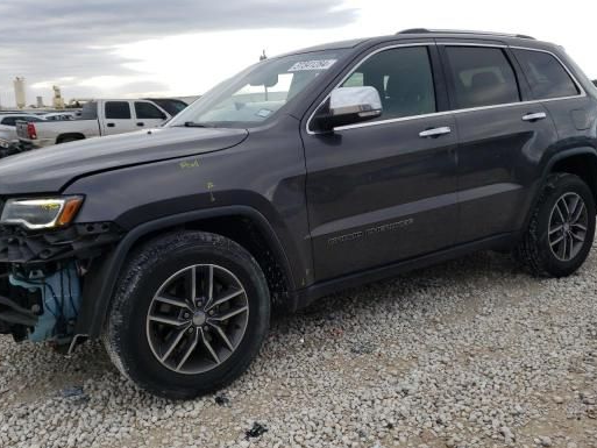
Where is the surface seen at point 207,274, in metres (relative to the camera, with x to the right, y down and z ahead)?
(-0.46, 0.25, 3.07)

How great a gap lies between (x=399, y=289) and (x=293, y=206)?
1723 millimetres

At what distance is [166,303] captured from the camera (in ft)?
9.78

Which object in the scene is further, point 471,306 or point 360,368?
point 471,306

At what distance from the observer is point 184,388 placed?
3070 millimetres

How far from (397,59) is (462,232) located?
123 centimetres

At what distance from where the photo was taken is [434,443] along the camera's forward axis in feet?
8.96

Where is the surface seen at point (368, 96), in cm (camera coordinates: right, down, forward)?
(39, -71, 335)

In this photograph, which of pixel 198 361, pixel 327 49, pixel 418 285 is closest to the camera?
pixel 198 361

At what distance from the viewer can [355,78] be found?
3.72 meters

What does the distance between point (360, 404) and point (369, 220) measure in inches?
42.7

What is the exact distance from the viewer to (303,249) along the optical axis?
3.38 meters

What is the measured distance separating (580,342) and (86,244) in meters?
2.89

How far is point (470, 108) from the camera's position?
4.16 metres

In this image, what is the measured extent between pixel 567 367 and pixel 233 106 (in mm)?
2528

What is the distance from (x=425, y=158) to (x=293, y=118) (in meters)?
0.94

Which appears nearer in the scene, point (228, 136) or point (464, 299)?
point (228, 136)

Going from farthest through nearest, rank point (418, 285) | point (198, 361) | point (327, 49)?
point (418, 285) → point (327, 49) → point (198, 361)

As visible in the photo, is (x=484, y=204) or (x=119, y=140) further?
(x=484, y=204)

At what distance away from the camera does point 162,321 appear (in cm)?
297

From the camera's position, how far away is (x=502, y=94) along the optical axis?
4.41 metres

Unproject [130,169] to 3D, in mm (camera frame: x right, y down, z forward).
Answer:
(-806, -263, 2899)

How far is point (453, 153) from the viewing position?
398 cm
